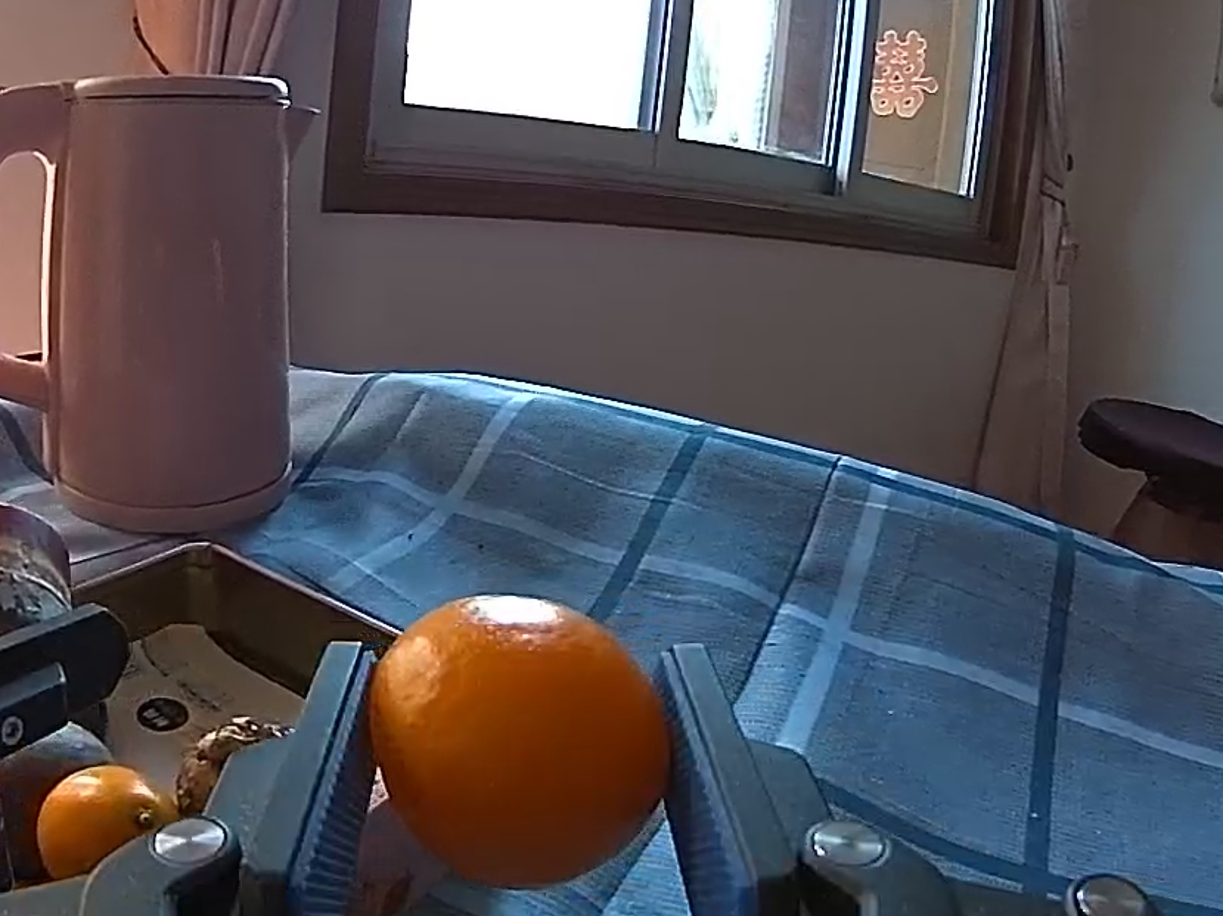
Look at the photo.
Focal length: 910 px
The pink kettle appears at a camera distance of 42.4 cm.
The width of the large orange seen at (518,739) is 3.3 cm.
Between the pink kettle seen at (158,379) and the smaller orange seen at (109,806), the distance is 28.6 cm.
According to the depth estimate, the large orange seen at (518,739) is 9.6 cm from the camera.
